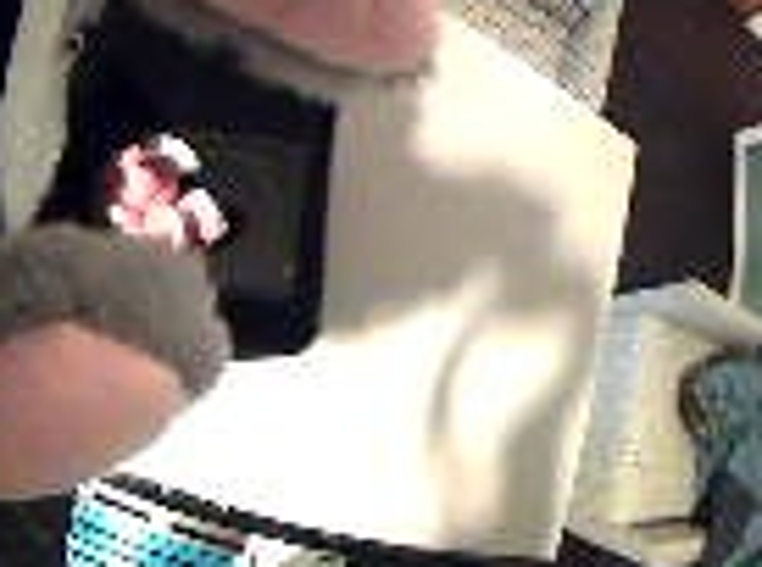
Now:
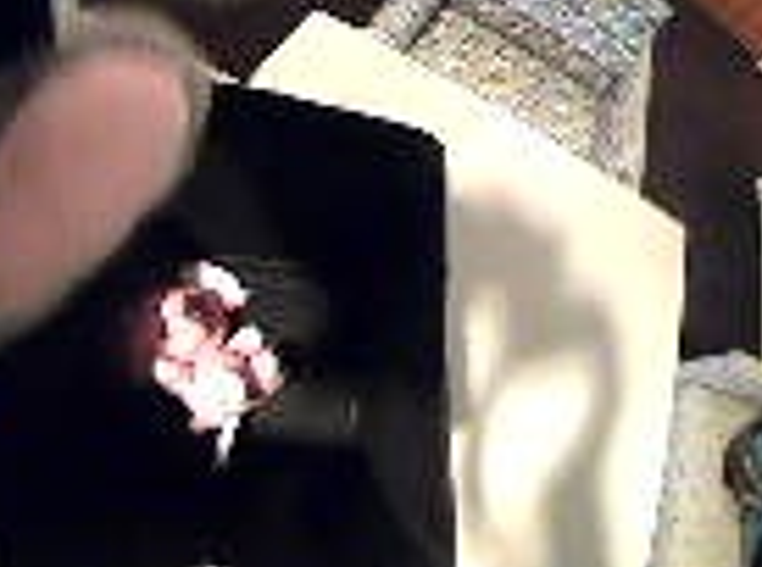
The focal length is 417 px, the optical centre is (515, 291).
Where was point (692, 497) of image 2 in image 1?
[644, 423]
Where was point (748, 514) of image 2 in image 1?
[700, 446]
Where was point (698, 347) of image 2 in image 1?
[657, 277]
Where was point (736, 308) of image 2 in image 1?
[707, 254]
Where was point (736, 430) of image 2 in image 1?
[692, 362]
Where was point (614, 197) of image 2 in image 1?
[568, 109]
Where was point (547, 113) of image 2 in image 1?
[516, 41]
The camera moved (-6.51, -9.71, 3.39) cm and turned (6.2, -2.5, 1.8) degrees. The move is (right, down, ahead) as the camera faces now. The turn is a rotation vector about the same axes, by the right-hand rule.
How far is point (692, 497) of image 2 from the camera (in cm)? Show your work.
In image 1: (644, 423)
Lens distortion: too large to triangulate
Estimated depth ≈ 105.8 cm
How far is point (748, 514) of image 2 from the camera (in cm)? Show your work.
In image 1: (700, 446)
Lens distortion: too large to triangulate
Estimated depth ≈ 113.8 cm
